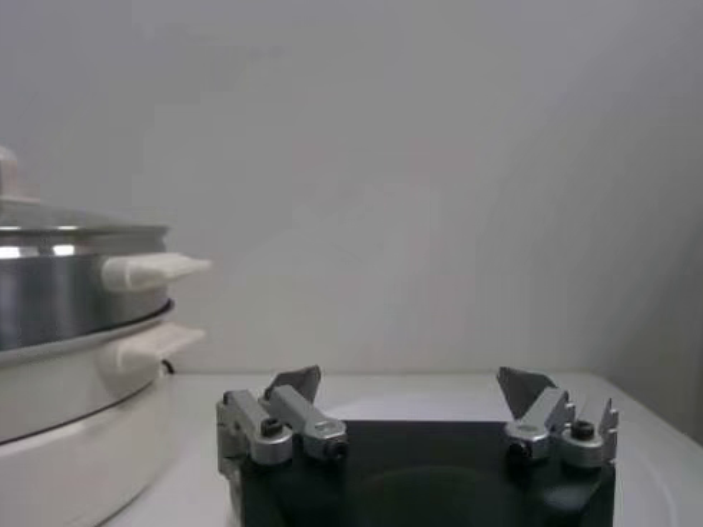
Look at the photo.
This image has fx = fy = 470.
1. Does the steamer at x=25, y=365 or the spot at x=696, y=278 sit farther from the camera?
The spot at x=696, y=278
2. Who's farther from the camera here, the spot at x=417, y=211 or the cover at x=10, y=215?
The spot at x=417, y=211
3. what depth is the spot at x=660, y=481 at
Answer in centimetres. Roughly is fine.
About 33 centimeters
